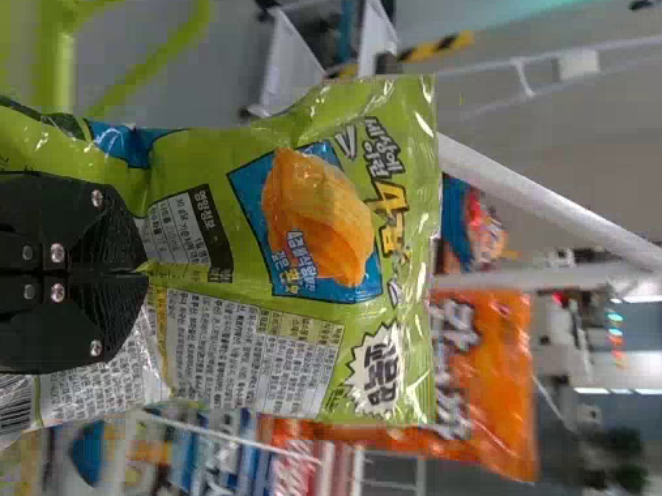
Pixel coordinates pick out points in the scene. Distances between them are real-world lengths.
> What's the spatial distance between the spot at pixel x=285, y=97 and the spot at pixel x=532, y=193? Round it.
1.81 m.
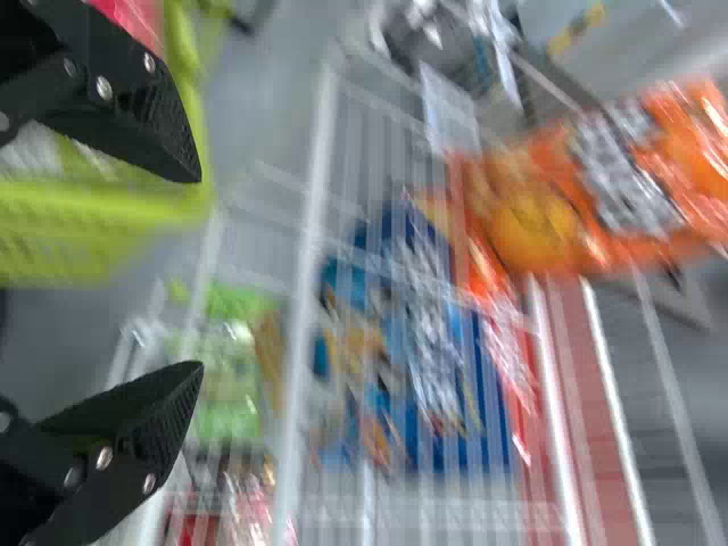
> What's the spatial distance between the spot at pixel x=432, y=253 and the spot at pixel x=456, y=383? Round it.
0.12 m.
